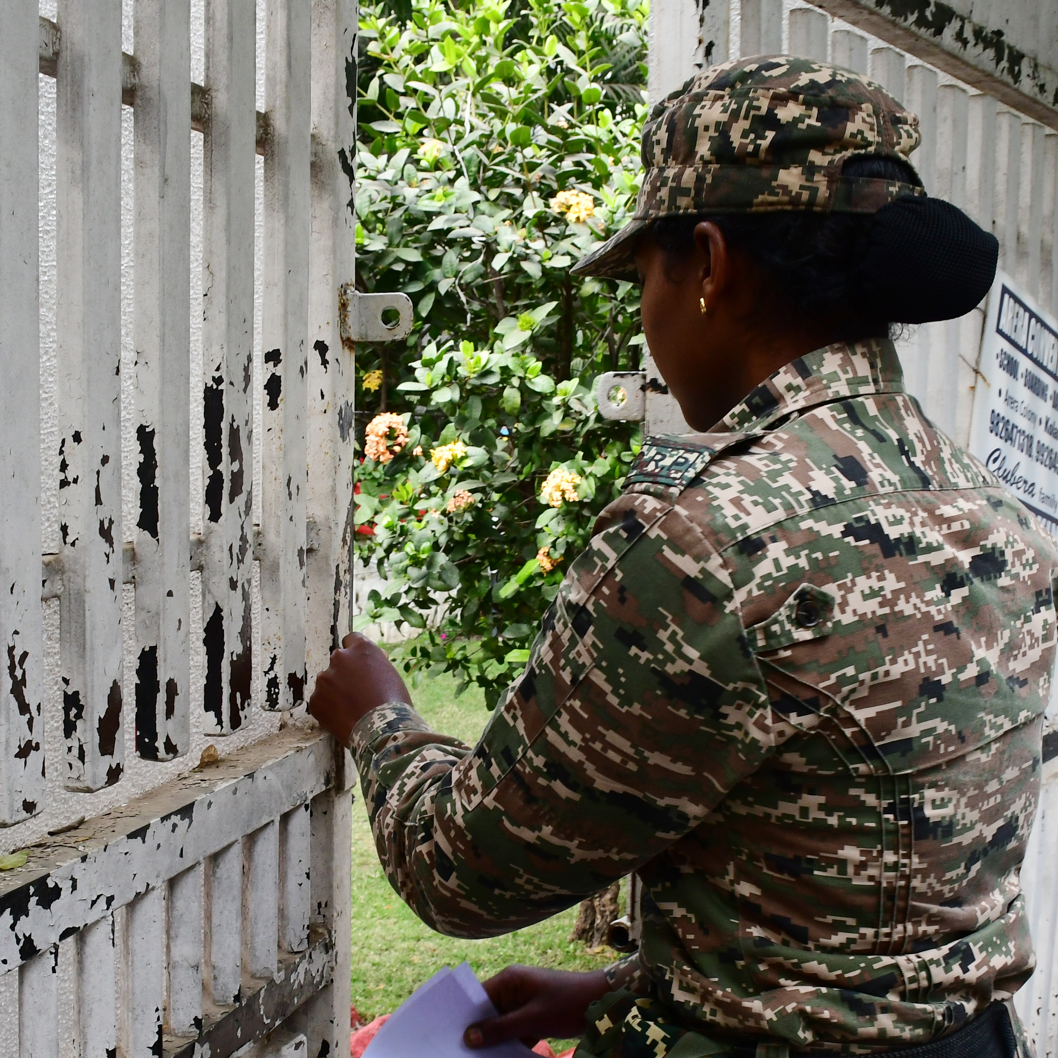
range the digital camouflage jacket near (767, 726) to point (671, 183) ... 1.3 feet
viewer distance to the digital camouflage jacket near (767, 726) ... 4.6 feet
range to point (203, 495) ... 5.4 feet
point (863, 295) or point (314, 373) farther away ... point (314, 373)
